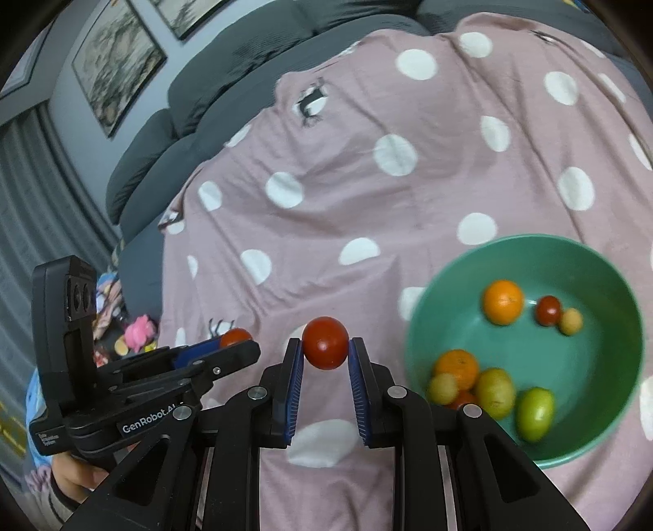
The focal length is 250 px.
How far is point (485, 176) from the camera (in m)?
0.34
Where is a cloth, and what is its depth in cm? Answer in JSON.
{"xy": [402, 153], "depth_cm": 35.3}
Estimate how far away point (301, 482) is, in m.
0.18
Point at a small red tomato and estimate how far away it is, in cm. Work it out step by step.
Pixel: (325, 338)
Endpoints: (325, 316), (325, 369)
Span in the image = 369 - 316 = 53 px
Physical span ~ 2.7 cm
Depth = focal length * physical span / span in the image = 250 * 2.7 / 53 = 12.7 cm
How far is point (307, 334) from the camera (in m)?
0.12
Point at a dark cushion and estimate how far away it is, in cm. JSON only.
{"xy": [157, 135], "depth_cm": 67.5}
